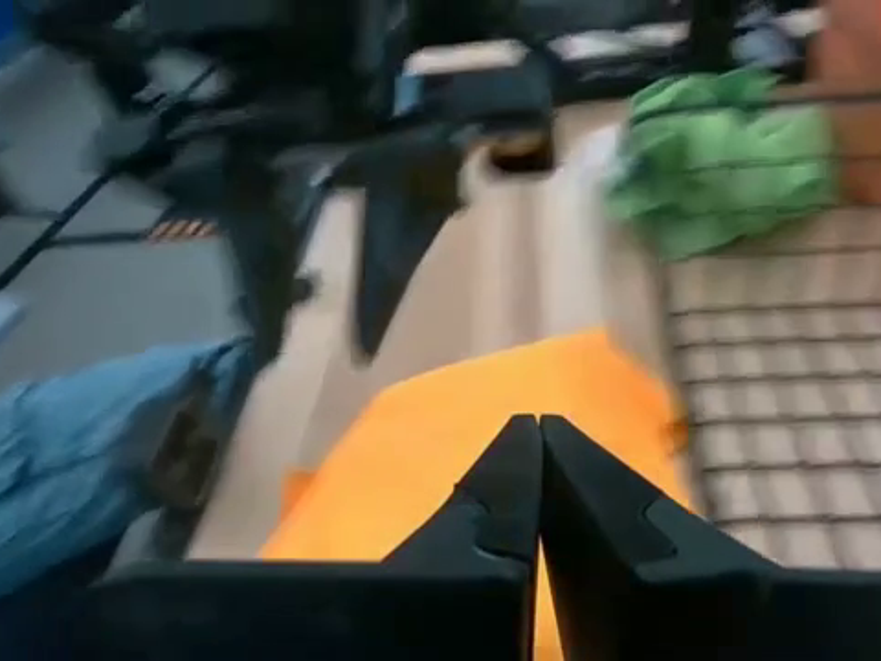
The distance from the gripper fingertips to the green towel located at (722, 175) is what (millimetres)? 344 mm.
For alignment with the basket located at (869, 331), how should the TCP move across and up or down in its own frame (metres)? Right by 0.212 m, down by 0.064 m.
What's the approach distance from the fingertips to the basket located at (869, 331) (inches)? 9.0 in.
